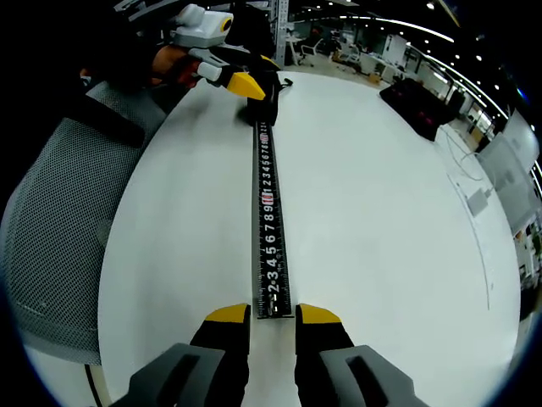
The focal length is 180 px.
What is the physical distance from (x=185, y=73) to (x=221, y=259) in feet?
0.89

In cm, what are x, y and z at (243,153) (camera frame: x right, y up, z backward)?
(-3.6, 7.8, -21.1)

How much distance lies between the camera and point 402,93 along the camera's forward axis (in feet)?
1.09

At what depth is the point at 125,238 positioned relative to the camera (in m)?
0.15

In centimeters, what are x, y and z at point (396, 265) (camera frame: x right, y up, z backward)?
(12.6, -5.0, -14.6)

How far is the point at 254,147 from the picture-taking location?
21.1 cm

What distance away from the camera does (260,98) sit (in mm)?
177

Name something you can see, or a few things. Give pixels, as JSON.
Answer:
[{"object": "grey mesh chair", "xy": [50, 246]}]

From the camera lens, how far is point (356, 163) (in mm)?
213

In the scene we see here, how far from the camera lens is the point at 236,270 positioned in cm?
14.2

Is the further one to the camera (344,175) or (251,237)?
(344,175)

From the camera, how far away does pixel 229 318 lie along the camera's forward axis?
7.8 cm

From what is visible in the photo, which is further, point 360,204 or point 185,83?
point 185,83

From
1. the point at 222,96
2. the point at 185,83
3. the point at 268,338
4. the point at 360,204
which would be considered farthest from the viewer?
the point at 222,96

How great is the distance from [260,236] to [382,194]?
157mm

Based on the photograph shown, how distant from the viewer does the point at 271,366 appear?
10.3 cm

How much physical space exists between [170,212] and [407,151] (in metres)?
0.39

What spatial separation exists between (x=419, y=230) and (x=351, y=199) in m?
0.10
